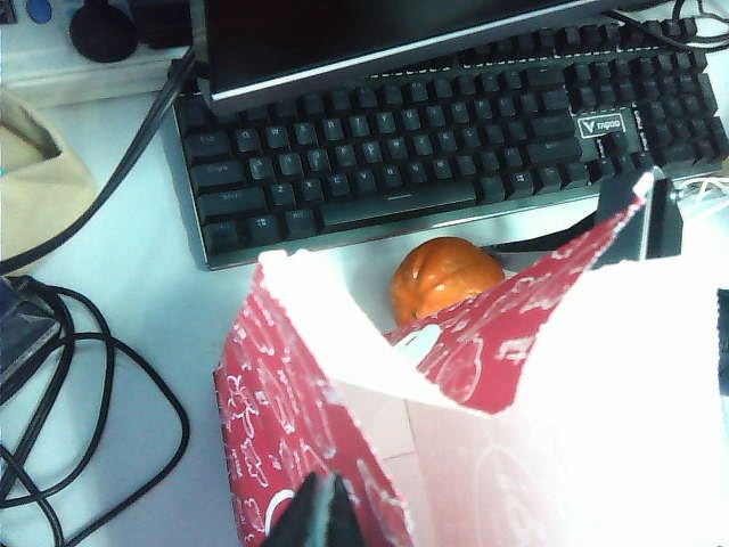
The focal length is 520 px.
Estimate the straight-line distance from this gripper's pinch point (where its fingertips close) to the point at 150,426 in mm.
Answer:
260

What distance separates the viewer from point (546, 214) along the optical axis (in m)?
0.42

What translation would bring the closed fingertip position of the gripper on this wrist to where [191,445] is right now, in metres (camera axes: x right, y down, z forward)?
(-0.102, 0.066, 0.224)

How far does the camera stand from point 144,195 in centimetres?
34.6

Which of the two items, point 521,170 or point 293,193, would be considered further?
point 521,170

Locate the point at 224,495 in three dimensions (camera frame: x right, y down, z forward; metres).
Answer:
(-0.091, 0.134, 0.317)

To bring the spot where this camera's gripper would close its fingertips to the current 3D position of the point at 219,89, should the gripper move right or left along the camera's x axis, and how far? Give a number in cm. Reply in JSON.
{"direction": "left", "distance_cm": 5.6}

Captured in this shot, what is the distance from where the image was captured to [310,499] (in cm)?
8.4

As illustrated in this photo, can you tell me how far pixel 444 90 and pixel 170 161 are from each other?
0.20m

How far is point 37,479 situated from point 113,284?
0.388 feet

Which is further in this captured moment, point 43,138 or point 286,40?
point 43,138

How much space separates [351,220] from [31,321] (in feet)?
0.63

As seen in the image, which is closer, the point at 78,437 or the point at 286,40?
the point at 286,40

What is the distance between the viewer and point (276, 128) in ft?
1.11

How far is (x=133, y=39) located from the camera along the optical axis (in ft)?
1.08

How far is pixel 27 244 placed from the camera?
1.010 ft

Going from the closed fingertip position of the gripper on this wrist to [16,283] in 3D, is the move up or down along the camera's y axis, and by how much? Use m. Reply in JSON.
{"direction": "up", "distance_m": 0.033}

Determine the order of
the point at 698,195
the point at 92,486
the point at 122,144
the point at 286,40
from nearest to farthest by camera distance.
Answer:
1. the point at 286,40
2. the point at 92,486
3. the point at 122,144
4. the point at 698,195

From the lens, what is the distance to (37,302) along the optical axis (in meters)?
0.29

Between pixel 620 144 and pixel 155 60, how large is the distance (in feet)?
1.12

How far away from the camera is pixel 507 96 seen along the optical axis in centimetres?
38.7

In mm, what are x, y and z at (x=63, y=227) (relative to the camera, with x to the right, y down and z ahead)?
(-191, -29, 320)

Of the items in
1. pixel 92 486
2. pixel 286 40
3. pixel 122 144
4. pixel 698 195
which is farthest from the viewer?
pixel 698 195

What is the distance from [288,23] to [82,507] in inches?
11.14

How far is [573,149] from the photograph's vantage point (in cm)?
39.5

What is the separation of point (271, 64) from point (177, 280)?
175mm

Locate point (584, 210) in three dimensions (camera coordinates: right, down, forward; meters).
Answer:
(0.176, -0.054, 0.435)
